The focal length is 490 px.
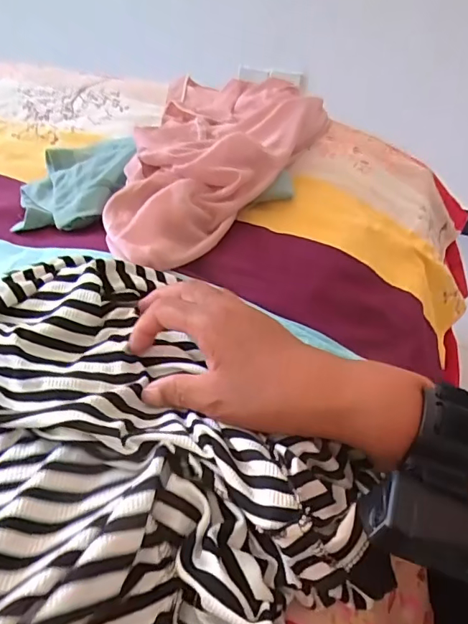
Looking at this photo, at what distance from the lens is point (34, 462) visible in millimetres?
276

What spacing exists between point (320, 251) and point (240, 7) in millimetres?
512

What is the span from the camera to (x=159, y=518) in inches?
10.11

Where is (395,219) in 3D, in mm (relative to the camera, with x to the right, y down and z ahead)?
(183, -105, 557)

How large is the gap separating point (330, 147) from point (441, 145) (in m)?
0.606

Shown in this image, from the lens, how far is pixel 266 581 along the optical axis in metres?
0.253

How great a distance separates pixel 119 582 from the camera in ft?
0.731

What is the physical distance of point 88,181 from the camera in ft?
1.683

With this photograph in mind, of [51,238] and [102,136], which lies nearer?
[51,238]

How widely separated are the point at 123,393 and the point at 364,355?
8.31 inches

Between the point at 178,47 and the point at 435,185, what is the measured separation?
2.222 ft

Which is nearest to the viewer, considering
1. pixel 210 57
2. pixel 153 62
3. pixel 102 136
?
pixel 102 136

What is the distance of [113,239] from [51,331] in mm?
118

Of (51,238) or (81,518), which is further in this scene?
(51,238)

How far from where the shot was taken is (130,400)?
316 millimetres

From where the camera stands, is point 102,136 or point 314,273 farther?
point 102,136

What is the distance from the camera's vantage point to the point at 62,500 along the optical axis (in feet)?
0.846

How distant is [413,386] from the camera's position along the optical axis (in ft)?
0.888

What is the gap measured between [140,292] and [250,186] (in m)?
0.187

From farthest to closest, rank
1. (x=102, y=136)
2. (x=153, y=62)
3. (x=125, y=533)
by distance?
1. (x=153, y=62)
2. (x=102, y=136)
3. (x=125, y=533)

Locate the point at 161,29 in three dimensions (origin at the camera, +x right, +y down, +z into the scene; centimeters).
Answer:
(-14.8, -57.4, 100.1)

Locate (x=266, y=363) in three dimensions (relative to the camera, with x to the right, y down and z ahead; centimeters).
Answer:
(1.8, 2.9, 27.7)

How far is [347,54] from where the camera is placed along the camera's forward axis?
0.790 metres
